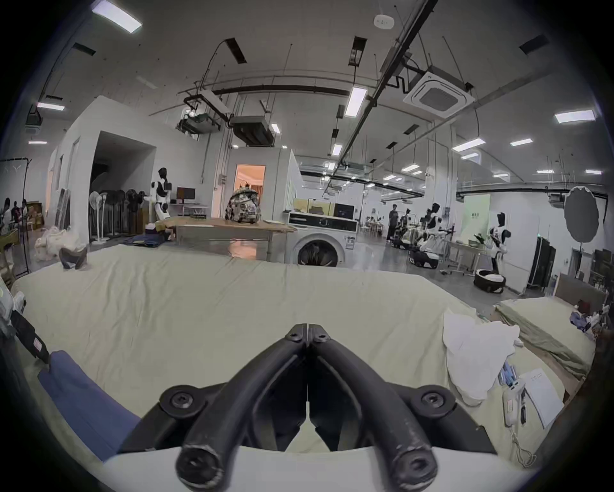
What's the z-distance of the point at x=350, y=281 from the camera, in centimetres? 83 cm.
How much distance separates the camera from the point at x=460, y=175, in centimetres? 526 cm.
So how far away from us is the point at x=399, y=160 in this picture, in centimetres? 720 cm.
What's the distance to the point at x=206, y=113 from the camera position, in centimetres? 397 cm.
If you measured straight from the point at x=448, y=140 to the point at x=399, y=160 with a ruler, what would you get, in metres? 2.70 m.
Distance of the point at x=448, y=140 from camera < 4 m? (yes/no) No.
